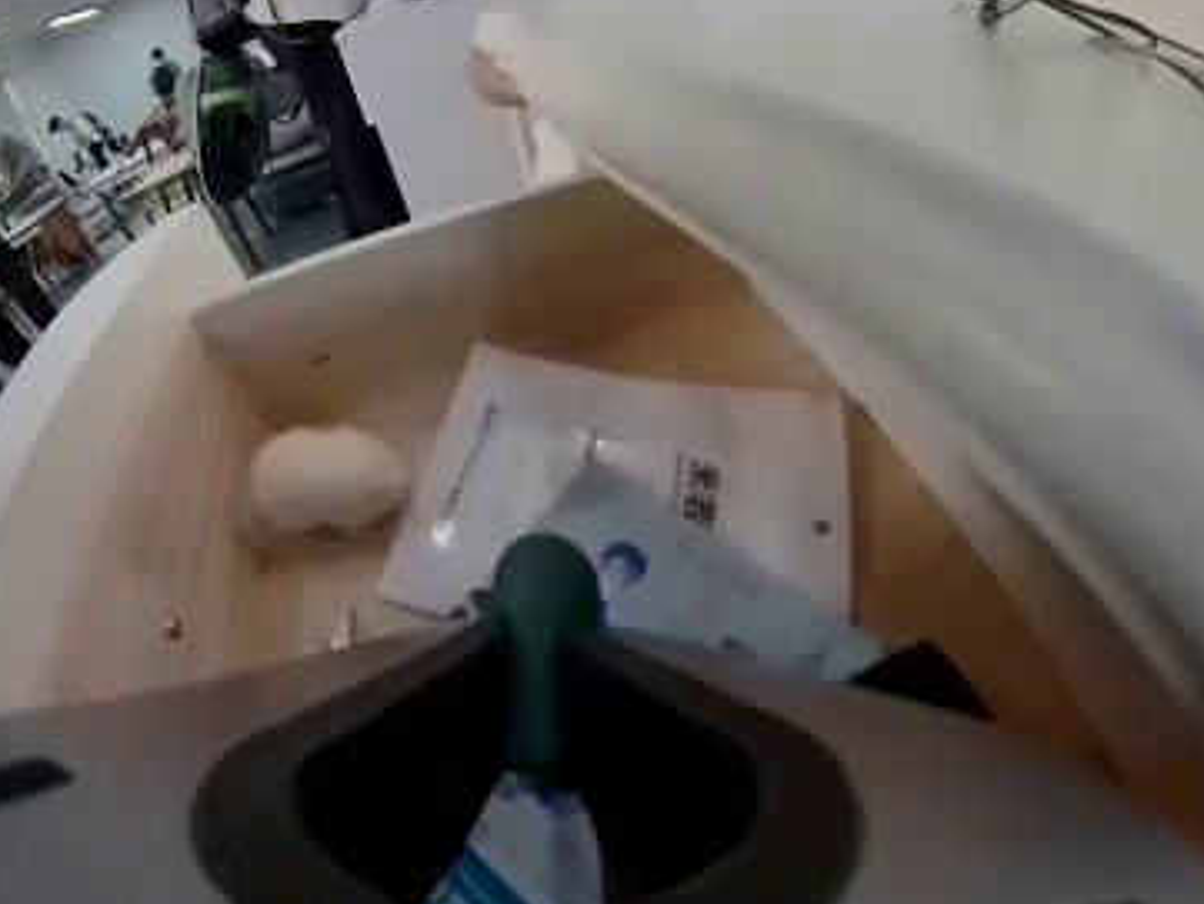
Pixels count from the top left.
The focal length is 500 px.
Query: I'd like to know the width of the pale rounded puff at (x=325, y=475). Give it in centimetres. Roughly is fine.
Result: Around 4cm across.
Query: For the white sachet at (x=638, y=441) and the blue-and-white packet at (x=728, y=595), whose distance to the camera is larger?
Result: That would be the white sachet.
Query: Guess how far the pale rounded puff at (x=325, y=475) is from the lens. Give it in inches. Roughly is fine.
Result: Around 7in.
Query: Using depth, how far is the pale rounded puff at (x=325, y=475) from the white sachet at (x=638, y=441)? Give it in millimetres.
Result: It comes to 113mm.
